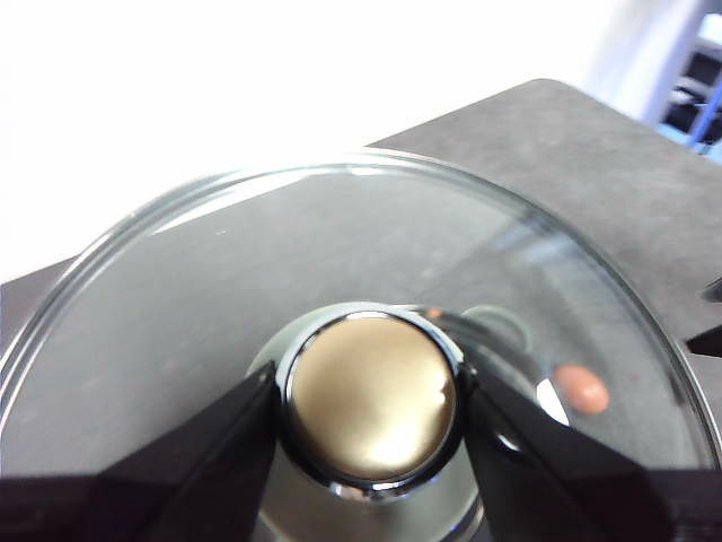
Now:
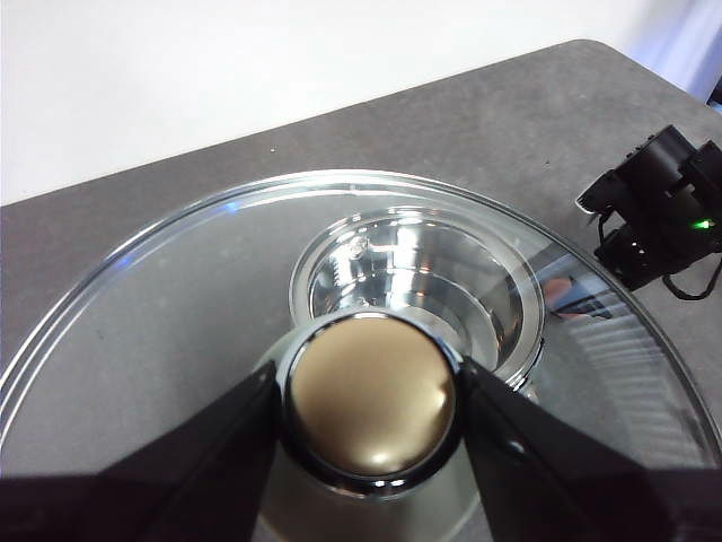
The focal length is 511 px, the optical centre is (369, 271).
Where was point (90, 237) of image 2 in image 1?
hidden
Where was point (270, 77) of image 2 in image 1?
[212, 147]
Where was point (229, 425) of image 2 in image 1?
on the gripper
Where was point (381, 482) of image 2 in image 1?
moved
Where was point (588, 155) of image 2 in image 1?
[569, 209]
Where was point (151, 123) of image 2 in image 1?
[72, 213]
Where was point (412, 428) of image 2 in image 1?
moved
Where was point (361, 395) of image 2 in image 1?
moved
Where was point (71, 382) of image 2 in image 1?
out of view
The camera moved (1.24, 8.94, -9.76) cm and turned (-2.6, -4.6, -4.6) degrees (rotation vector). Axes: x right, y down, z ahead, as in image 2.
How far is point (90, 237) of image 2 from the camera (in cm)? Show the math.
In image 1: hidden, so can't triangulate
Estimated depth ≈ 70.2 cm
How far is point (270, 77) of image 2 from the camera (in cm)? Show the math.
In image 1: (212, 147)
Lens distortion: small
With the camera's turn undone = (212, 147) rotated by (2.6, 4.6, 4.6) degrees = (265, 114)
Shift in y = 114 - 77 = 37 px
Pixels from centre = 114 - 271 = -157 px
Depth = (focal length · move down - pixels from centre · move ahead) / shift = (511 · 8.94 - (-157) · (-9.76)) / 37 = (4568.34 - 1532.32) / 37 = 3036.02 / 37 = 82.1 cm
